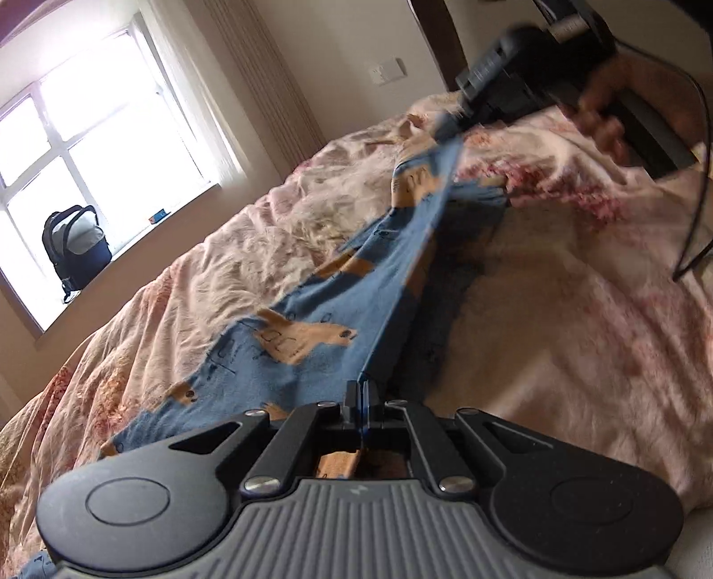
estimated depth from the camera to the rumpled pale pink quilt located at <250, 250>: 17 inches
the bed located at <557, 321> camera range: 7 inches
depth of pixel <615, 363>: 5 inches
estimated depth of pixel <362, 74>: 47 inches
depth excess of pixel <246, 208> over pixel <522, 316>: 15 inches
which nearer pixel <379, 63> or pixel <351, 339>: pixel <351, 339>
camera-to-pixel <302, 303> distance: 11 inches
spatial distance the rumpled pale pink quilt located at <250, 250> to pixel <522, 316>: 14 inches
